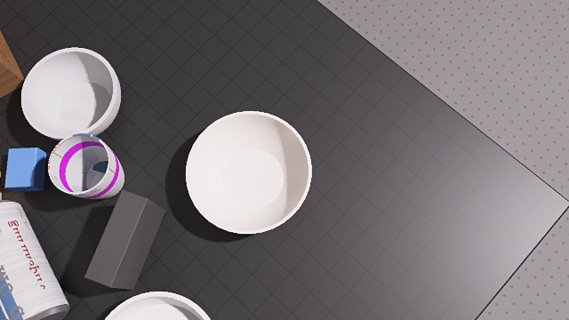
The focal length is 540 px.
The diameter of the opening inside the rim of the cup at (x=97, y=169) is 55 mm.
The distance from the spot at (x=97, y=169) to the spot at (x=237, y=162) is 148 mm.
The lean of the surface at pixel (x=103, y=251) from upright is 90°.
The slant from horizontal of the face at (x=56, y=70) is 72°.
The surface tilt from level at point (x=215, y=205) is 51°.
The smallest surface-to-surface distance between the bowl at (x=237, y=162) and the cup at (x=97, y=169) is 66 mm.
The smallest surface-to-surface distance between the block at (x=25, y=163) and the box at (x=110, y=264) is 104 mm.
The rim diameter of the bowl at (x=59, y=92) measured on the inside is 89 mm.
